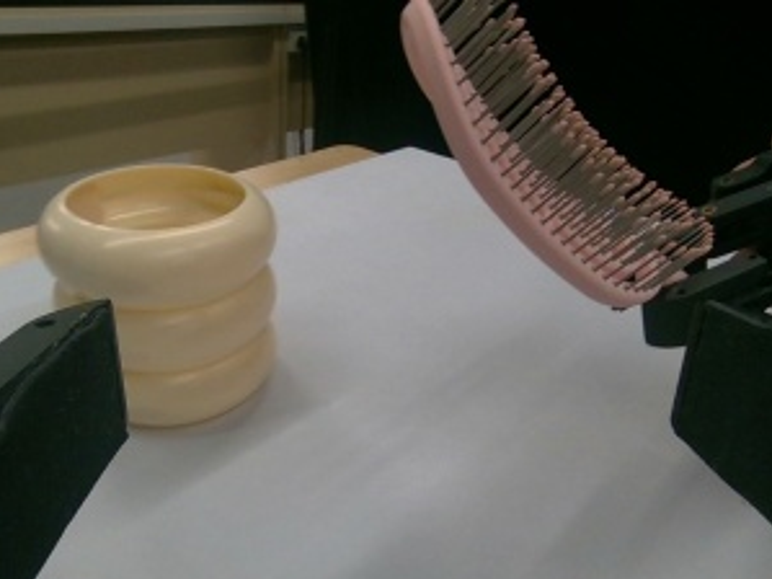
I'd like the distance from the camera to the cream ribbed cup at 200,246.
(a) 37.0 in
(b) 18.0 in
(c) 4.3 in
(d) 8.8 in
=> (d) 8.8 in
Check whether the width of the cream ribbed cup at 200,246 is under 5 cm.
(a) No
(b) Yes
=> (a) No
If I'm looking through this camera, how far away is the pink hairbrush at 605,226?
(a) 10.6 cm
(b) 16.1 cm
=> (b) 16.1 cm
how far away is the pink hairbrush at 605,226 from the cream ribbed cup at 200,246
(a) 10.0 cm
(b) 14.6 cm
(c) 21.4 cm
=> (b) 14.6 cm
